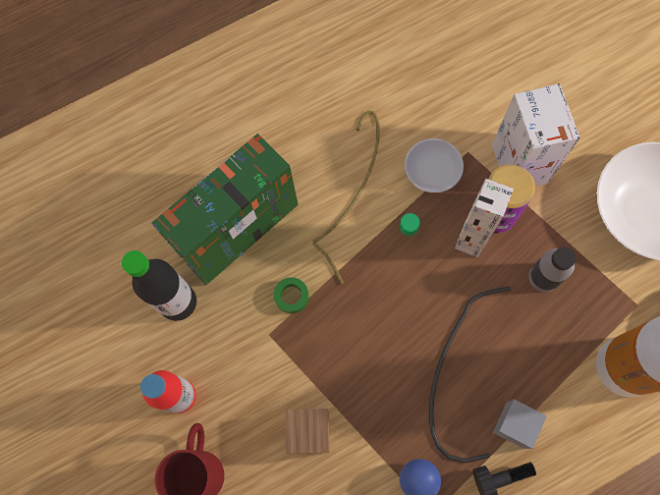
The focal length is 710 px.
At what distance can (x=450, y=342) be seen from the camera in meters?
1.06

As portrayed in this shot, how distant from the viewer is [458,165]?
113.3 cm

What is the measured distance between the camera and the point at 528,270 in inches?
43.13

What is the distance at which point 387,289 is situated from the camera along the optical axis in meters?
1.09

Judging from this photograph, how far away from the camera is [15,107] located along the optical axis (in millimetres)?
2030

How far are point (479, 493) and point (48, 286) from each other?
71.8 cm

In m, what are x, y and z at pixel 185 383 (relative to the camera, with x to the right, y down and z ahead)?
(-0.204, 0.191, 1.000)

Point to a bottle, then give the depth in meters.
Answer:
[552,269], 1.002 meters

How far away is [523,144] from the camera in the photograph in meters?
1.00

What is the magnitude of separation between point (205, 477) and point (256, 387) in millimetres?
146

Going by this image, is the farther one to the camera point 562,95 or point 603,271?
point 603,271

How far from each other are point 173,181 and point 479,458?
0.63 m

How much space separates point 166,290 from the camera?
0.95 m

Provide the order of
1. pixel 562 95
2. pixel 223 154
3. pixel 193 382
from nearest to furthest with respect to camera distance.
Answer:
pixel 562 95 < pixel 193 382 < pixel 223 154

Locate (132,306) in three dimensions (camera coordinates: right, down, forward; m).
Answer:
(-0.306, 0.092, 1.098)

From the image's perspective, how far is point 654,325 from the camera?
86.5 cm

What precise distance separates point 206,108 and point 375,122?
0.28 meters

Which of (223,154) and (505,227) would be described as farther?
(223,154)
